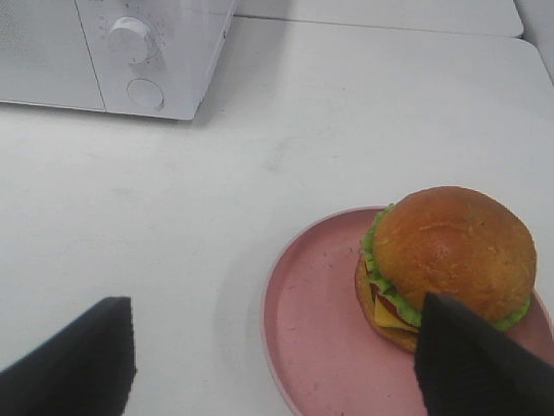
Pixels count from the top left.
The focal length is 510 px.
### Along the viewing direction, how far away is point (x=406, y=186)?
496 mm

### Give the depth of point (x=441, y=51) relative to the camera.
655 mm

### Need to know the nearer one: point (x=510, y=127) or point (x=440, y=391).
Point (x=440, y=391)

### Going by depth from the camera, is point (x=544, y=46) the nearer one relative to point (x=393, y=243)?
No

### If I'm looking through this camera, how far away is point (x=231, y=293)?
412 mm

### I'd like to know the distance between point (x=406, y=186) and point (x=441, y=51).
254 mm

